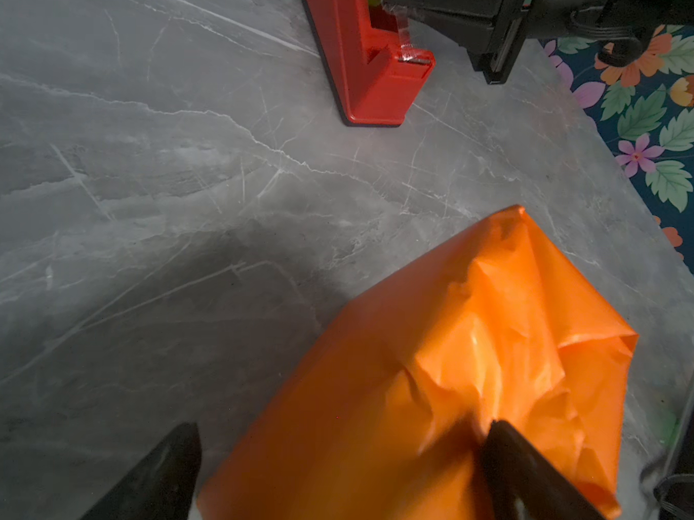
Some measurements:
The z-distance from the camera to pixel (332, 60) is 273mm.
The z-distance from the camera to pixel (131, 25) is 222mm.
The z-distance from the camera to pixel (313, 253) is 229mm.
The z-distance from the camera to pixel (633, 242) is 476mm.
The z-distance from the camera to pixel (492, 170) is 343mm.
